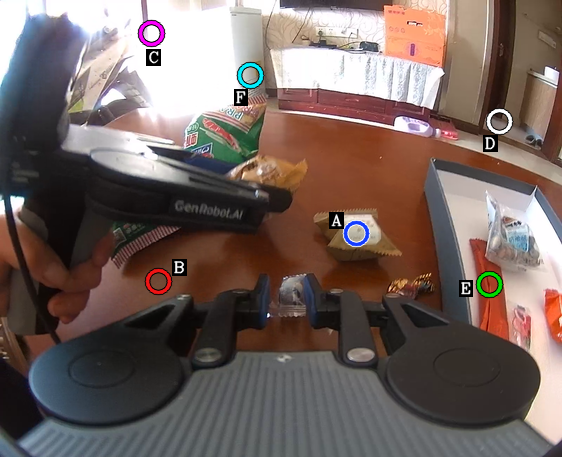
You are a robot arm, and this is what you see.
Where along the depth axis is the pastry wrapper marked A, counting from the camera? 0.192 meters
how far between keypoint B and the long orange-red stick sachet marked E 0.275 meters
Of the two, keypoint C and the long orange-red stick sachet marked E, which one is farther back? Keypoint C
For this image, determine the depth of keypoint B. 0.198 meters
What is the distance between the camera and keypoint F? 1.879 meters
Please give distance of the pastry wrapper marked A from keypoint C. 2.399 meters
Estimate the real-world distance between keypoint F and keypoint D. 2.802 meters
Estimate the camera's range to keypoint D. 2.117 meters
